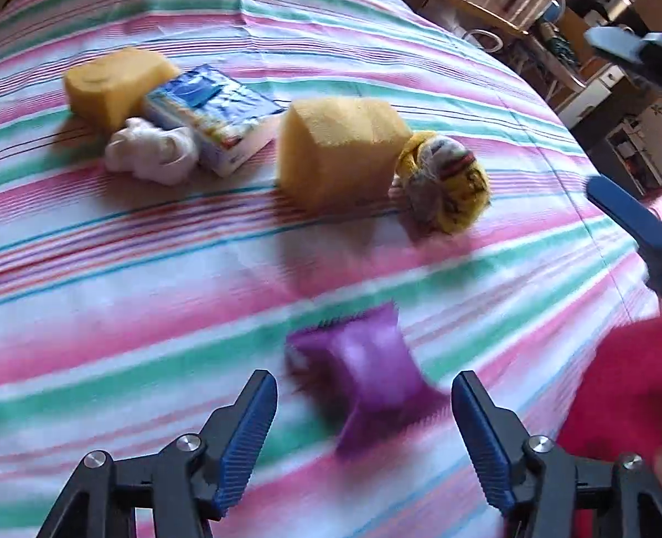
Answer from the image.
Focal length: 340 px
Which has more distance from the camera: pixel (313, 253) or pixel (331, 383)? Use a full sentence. As for pixel (331, 383) and pixel (313, 253), the farther away is pixel (313, 253).
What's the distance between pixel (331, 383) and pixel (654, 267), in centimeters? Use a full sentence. The vector from pixel (331, 383) to pixel (654, 267) has a length of 18.3 cm.
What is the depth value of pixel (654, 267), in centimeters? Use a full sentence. Looking through the camera, pixel (654, 267) is about 12.1 cm away.
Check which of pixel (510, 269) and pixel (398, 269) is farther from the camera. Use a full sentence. For pixel (510, 269) versus pixel (398, 269), the deeper object is pixel (510, 269).
